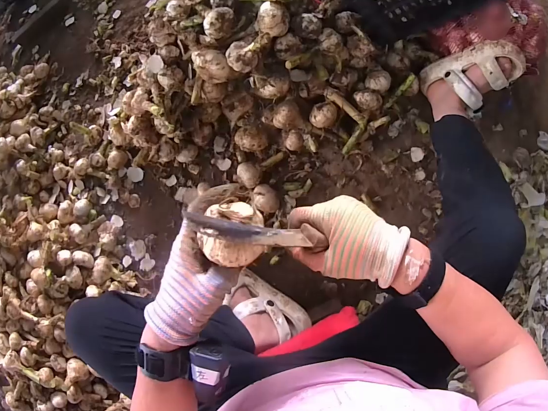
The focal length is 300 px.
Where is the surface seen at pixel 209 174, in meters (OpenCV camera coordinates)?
(-0.143, -0.069, 0.652)

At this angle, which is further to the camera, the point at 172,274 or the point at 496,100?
the point at 496,100

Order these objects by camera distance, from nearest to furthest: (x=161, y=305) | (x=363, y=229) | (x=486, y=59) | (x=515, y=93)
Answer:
(x=161, y=305)
(x=363, y=229)
(x=486, y=59)
(x=515, y=93)

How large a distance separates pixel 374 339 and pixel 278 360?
5.76 inches

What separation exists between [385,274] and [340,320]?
0.24 meters

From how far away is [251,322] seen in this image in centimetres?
53.7

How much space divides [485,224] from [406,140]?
1.101 ft

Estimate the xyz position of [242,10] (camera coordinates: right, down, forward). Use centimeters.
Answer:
(-5.6, -32.9, 43.2)

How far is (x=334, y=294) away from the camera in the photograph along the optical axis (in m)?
0.63

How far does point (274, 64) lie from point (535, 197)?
2.116 ft

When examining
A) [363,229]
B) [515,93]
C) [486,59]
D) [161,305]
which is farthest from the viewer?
[515,93]

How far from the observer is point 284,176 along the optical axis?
0.64m

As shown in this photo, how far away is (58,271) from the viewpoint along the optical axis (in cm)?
58.9

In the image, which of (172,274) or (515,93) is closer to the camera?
(172,274)

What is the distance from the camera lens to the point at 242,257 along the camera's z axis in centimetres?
24.7

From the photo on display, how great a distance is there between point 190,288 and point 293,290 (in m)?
0.42

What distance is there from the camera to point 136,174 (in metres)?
0.66

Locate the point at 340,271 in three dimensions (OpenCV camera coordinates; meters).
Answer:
(0.063, 0.063, 0.278)

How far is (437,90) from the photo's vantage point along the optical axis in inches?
20.46

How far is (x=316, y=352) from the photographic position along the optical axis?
410 mm

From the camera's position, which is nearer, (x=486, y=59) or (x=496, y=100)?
(x=486, y=59)

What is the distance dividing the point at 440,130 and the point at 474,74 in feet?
0.47

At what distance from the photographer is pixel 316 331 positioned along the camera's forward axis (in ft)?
1.56
